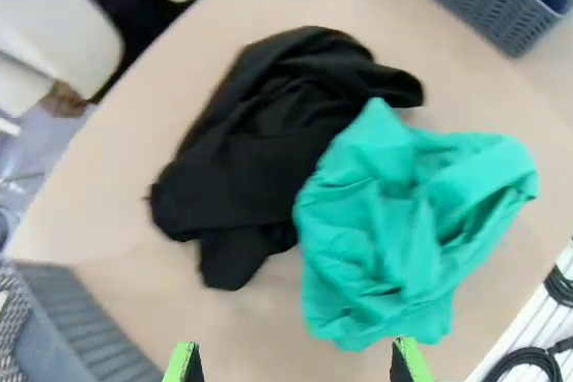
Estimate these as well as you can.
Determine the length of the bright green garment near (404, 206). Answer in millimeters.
about 226 mm
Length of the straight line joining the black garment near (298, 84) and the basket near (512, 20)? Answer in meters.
about 0.273 m
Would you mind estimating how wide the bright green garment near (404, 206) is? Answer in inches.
about 6.0 in
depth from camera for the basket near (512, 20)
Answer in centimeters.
about 35.1 cm
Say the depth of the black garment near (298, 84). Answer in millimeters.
about 353 mm
